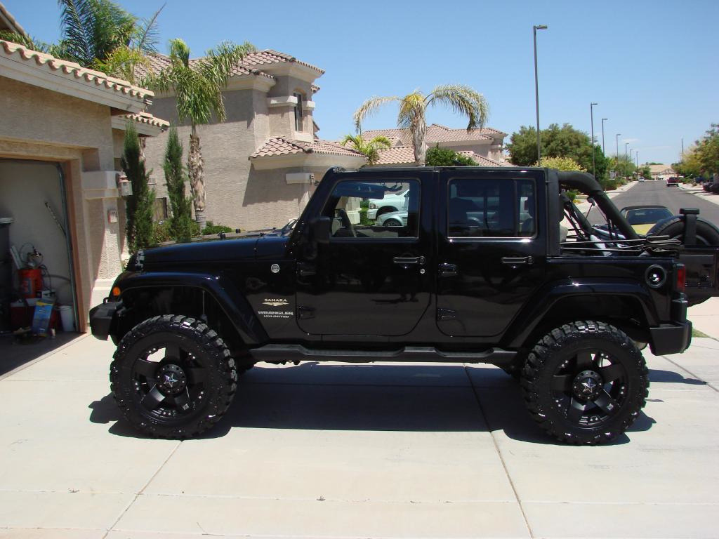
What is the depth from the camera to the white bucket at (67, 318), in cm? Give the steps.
Edges: (65, 305), (69, 332)
Actual size across the line of sight ≈ 39.1 cm
Size in pixels = sqrt((69 - 65)^2 + (332 - 305)^2) = 27 px
Focal length ≈ 620 px
Depth = focal length * actual size / size in pixels = 620 * 39.1 / 27 = 897.9 cm
